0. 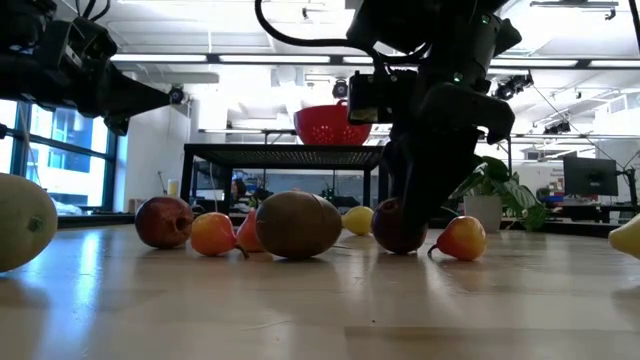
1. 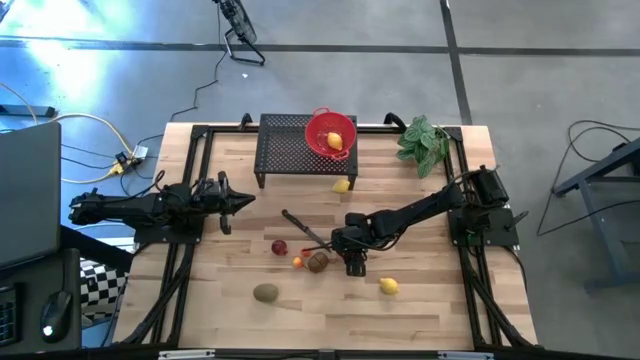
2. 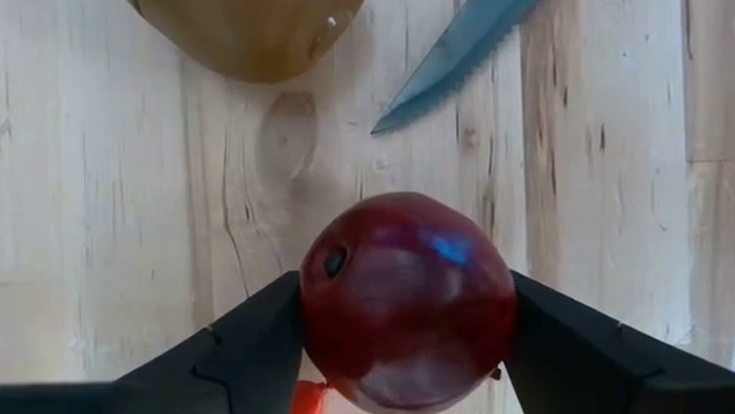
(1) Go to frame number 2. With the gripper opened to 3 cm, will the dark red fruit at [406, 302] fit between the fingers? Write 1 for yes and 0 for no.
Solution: 0
